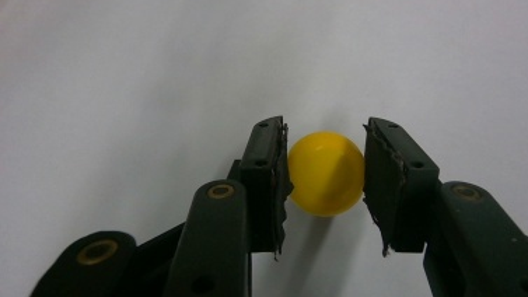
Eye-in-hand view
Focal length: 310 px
1. Do you know how wide the yellow ball at pixel <325, 174> is?
2.2 cm.
